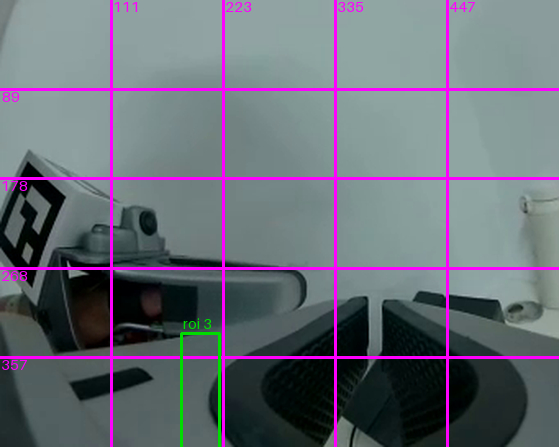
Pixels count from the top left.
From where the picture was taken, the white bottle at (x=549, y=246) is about 0.21 meters away.
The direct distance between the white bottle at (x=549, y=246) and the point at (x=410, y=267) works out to 0.22 meters.
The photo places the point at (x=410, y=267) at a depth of 0.36 meters.
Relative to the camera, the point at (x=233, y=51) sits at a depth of 0.34 meters.
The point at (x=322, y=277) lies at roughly 0.35 meters from the camera.
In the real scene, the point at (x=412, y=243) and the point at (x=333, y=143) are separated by 0.20 meters, point to point.
